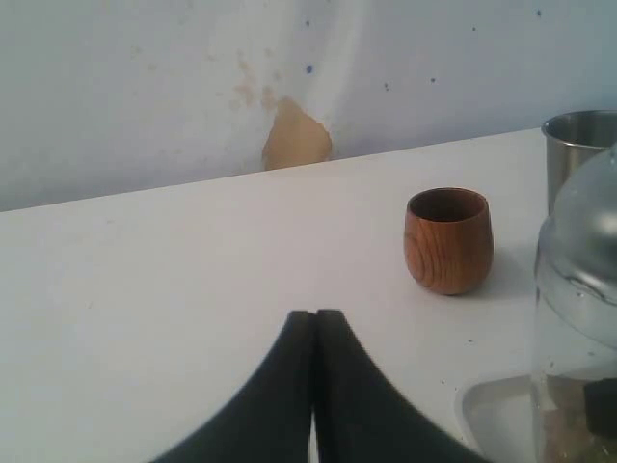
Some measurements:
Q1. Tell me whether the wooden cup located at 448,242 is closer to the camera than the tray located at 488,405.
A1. nope

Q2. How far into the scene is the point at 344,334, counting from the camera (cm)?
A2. roughly 10.1 cm

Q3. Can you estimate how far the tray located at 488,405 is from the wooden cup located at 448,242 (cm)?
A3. roughly 12.1 cm

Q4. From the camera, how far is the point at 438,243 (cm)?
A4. roughly 38.2 cm

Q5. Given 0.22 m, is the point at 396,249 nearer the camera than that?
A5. nope

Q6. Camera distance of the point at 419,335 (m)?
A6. roughly 0.379 m

